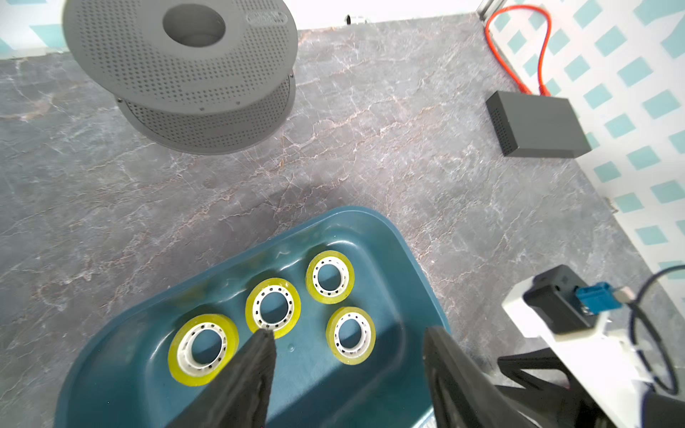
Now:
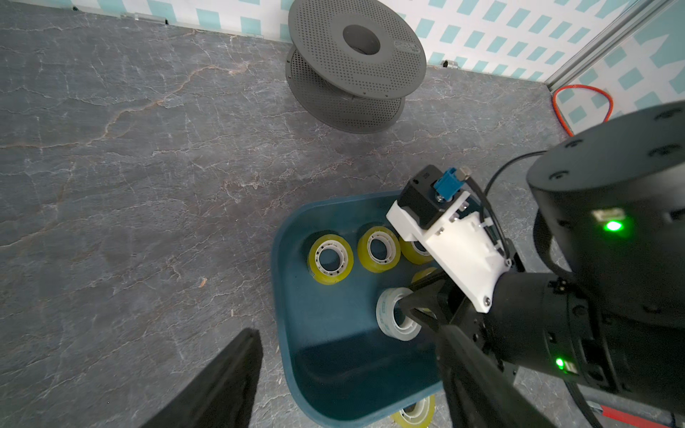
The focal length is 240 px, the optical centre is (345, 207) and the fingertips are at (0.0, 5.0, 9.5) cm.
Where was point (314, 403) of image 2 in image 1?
out of view
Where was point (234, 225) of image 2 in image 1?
[62, 345]
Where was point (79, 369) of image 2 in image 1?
out of view
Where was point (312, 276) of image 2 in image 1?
[180, 382]
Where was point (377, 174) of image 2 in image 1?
[268, 200]
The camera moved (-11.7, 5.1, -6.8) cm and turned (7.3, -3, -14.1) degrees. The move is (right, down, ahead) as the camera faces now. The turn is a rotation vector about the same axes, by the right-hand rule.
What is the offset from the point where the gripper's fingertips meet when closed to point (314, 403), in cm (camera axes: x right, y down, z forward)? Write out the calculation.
Same point in image 1: out of view, so can't triangulate
Estimated depth ≈ 17.6 cm
Right of the camera ≈ -2.2 cm
Down from the camera ≈ 13.5 cm
From the fingertips = (right, down, depth) - fingertips = (-2.2, 13.5, 17.6) - (0.0, 5.0, 9.5) = (-2.2, 8.5, 8.1) cm
Between the fingers? no
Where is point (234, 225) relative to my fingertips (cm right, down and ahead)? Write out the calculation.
Same point in image 1: (62, 345)
Lens distortion: small
With the camera's turn undone = (62, 345) rotated by (-7.3, 3, 14.1) degrees = (46, 304)
Disparity in x = 46 - 234 = -188 px
Pixels from centre = 46 - 345 = -299 px
Depth = (focal length × move right - pixels from centre × move ahead) / disparity = (240 × (-11.7) - (-299) × (-6.8)) / (-188) = (-2808 - 2033.2) / (-188) = -4841.2 / (-188) = 25.8 cm
Right of the camera = (x - centre x) × depth / focal length = (234 - 345) × 25.8 / 240 = -11.9 cm
Down from the camera = (y - centre y) × depth / focal length = (225 - 207) × 25.8 / 240 = 1.9 cm
From the fingertips = (right, down, depth) - fingertips = (-11.9, 1.9, 25.8) - (0.0, 5.0, 9.5) = (-11.9, -3.1, 16.3) cm
Between the fingers? no
